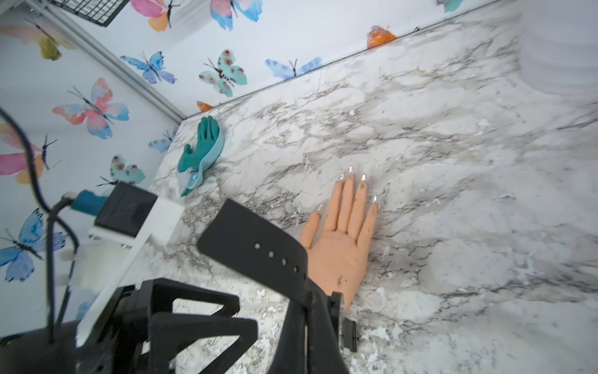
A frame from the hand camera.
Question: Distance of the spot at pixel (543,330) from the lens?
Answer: 0.168 m

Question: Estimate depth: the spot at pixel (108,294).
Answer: 0.127 m

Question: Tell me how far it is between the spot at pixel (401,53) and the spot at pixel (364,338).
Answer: 0.417 m

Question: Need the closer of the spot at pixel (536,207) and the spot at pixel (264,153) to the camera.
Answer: the spot at pixel (536,207)

